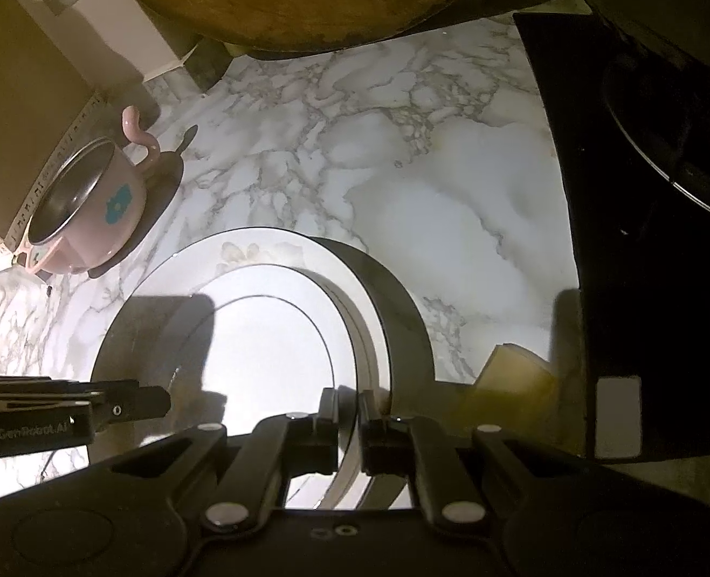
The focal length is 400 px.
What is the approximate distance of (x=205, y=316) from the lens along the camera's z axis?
0.728 ft

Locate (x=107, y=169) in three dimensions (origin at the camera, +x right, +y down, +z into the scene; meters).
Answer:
(-0.206, -0.101, 0.281)

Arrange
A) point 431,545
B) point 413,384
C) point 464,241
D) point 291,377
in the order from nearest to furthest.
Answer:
point 431,545 → point 291,377 → point 413,384 → point 464,241

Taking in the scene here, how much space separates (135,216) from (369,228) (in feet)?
0.711

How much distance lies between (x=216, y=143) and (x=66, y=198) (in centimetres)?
17.4

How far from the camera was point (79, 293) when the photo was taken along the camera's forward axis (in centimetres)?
33.6

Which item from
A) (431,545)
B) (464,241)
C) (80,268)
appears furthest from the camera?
(80,268)

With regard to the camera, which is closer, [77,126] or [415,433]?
[415,433]

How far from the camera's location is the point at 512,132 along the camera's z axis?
26.0 centimetres

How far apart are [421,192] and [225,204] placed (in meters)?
0.160

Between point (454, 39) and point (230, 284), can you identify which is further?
point (454, 39)

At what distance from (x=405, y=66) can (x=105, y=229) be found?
0.305 metres

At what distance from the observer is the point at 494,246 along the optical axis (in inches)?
8.86

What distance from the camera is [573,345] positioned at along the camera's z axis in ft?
0.606

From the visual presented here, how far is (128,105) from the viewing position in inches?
17.05

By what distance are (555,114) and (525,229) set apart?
0.108 metres

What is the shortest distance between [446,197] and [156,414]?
0.213 m

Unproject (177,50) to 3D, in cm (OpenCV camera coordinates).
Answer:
(-20.4, -28.0, 37.7)

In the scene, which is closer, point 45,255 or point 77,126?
point 45,255

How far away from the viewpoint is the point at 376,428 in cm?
10.3

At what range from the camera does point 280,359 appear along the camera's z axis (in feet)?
0.624

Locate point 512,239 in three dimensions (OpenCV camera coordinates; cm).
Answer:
(9.3, -2.9, 22.3)

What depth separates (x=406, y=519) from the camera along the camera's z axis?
56 millimetres
